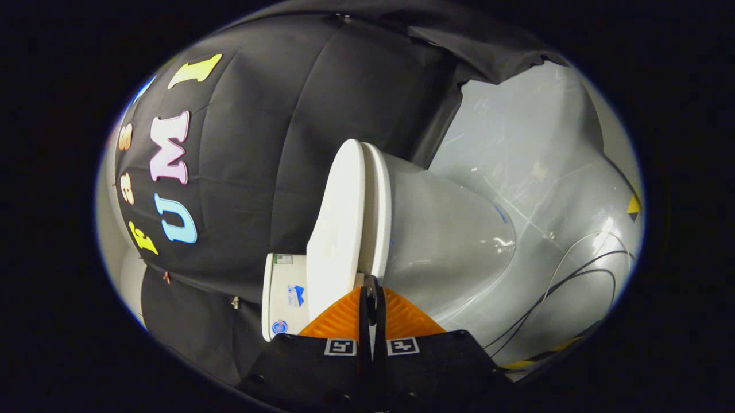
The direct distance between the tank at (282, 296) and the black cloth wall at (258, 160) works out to 53 cm.
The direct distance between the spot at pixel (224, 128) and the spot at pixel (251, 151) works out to 16 cm.
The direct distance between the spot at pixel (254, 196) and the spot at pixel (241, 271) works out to 55 cm.
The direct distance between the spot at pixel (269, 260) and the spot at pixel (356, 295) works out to 54 cm.
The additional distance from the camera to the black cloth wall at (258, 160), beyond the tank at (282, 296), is 13 cm.
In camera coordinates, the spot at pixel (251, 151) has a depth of 54 cm.
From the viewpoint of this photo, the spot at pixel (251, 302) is 99 cm away.
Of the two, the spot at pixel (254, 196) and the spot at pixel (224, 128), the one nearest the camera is the spot at pixel (224, 128).
